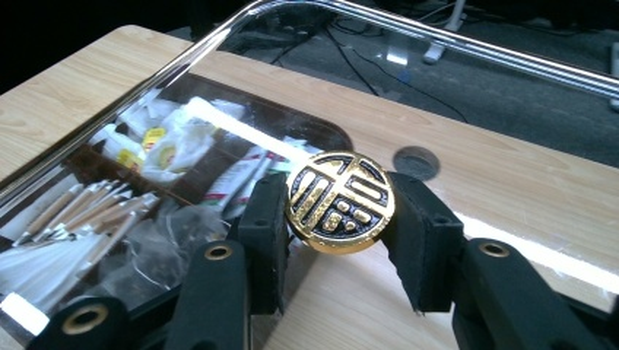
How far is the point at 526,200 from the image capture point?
308 millimetres

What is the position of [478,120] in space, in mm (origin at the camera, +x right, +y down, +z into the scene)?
(696, -225, 1301)

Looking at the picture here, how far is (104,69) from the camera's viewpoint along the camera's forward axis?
0.474 m

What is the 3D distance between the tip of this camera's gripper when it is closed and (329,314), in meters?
0.174

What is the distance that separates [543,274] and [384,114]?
228 mm

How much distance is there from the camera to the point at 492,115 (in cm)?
131.3

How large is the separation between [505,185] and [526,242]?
0.204ft

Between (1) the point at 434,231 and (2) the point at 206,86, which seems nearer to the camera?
(1) the point at 434,231

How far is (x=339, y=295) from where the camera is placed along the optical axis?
0.854ft

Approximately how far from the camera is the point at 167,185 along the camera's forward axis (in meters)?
0.273

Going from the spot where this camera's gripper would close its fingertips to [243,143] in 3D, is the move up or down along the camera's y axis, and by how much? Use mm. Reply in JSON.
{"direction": "up", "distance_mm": 38}

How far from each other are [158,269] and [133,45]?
0.436m

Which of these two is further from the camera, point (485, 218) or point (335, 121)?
point (335, 121)

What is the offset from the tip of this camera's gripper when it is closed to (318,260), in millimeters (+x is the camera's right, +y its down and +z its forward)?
(0, 69, 166)

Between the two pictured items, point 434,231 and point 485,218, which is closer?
point 434,231

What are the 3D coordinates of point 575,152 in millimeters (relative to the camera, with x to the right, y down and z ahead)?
(1000, -84, 1180)

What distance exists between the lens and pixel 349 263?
277mm

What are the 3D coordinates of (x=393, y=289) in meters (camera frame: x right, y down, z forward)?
(0.070, 0.095, 0.261)

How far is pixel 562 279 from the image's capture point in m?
0.261

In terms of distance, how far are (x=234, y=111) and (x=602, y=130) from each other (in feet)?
5.026

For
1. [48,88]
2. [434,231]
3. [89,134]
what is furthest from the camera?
[48,88]

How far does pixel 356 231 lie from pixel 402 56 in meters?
1.697

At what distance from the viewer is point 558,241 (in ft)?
0.922

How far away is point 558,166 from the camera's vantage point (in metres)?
0.331

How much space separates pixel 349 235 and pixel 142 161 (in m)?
0.276

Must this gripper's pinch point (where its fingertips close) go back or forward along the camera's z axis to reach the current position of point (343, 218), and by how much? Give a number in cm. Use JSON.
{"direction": "back", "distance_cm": 2.3}

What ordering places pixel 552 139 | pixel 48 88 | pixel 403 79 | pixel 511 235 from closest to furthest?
pixel 511 235, pixel 48 88, pixel 552 139, pixel 403 79
